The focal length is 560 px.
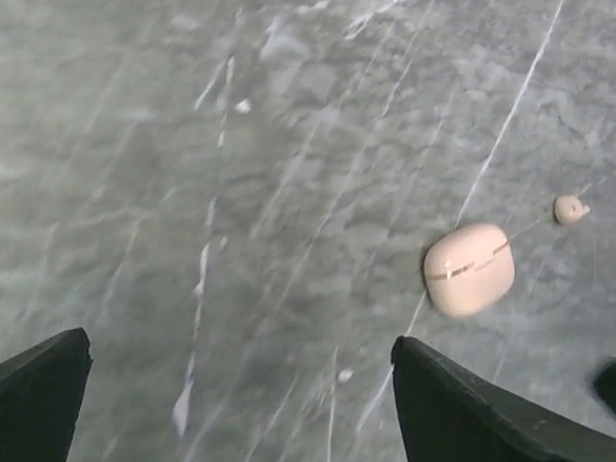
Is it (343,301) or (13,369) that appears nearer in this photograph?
(13,369)

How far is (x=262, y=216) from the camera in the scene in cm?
26.3

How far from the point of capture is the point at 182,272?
0.800 feet

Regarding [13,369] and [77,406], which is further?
[77,406]

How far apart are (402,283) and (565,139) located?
15.1cm

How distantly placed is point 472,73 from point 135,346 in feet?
0.768

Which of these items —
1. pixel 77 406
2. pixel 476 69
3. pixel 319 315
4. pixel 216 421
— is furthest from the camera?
pixel 476 69

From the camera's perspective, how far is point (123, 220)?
231 millimetres

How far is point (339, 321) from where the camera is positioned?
11.23 inches

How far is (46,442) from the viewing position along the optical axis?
0.114m

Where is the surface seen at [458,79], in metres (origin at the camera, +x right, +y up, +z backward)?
(0.082, 0.082, -0.322)

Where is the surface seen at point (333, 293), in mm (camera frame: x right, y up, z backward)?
(13, -32, -283)

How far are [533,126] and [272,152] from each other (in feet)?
0.579

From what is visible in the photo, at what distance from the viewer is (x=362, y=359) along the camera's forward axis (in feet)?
0.959

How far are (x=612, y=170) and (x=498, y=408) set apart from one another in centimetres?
34.8

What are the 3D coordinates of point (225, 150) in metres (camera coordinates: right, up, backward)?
(-0.038, 0.036, -0.254)

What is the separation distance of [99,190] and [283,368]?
0.393 ft

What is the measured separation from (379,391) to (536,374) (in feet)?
0.403

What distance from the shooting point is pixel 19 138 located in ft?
0.693

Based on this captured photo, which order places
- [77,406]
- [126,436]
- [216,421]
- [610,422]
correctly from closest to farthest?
[77,406] < [126,436] < [216,421] < [610,422]

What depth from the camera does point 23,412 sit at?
0.104 metres

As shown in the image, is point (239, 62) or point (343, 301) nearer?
point (239, 62)

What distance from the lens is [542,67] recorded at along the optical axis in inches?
13.99
